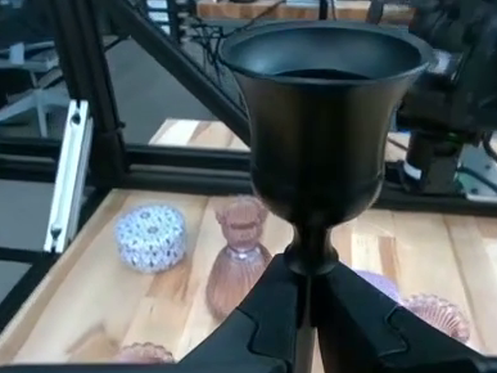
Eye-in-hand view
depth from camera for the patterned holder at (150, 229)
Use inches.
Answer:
14.3 inches
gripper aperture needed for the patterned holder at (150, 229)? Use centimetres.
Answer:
5.8 centimetres
